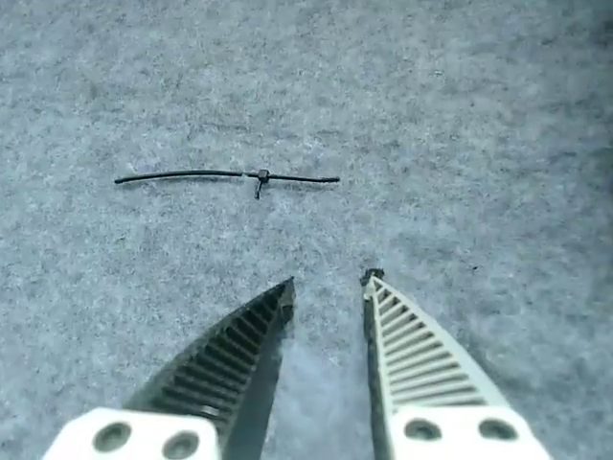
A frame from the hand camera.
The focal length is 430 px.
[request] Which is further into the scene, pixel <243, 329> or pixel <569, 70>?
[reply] Pixel <569, 70>
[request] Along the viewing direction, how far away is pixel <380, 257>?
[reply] Approx. 0.178 m
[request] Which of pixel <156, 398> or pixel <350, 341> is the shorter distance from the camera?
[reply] Pixel <156, 398>
